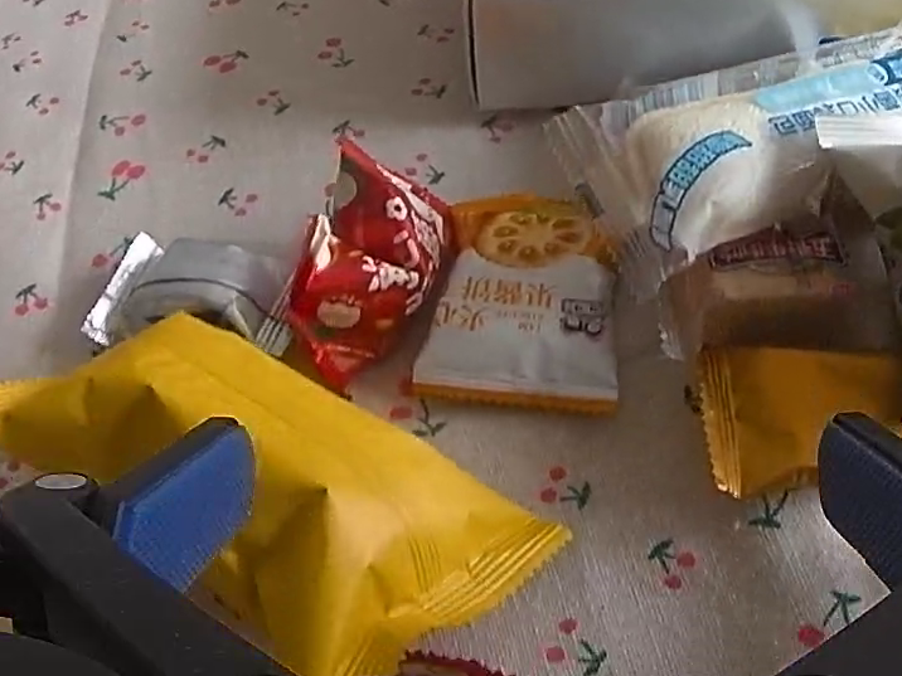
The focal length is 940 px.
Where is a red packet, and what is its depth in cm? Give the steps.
Location: (372, 264)
Edges: (306, 250), (428, 298)
Apparent size = √((428 - 306)² + (298 - 250)²) = 131 px
Physical size ≈ 3.3 cm
Distance = focal length · physical size / apparent size = 940 · 3.3 / 131 = 23.7 cm
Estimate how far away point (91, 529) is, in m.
0.084
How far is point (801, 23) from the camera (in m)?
0.283
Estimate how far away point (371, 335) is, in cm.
23.2
